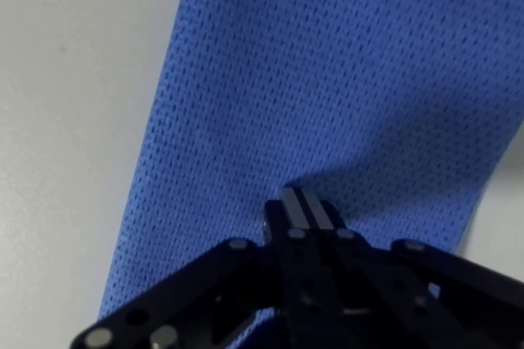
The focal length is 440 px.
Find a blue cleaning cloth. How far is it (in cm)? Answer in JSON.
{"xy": [358, 62], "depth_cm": 16.1}
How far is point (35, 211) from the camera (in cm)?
18.9
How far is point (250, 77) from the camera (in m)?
0.163
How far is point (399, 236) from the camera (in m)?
0.181
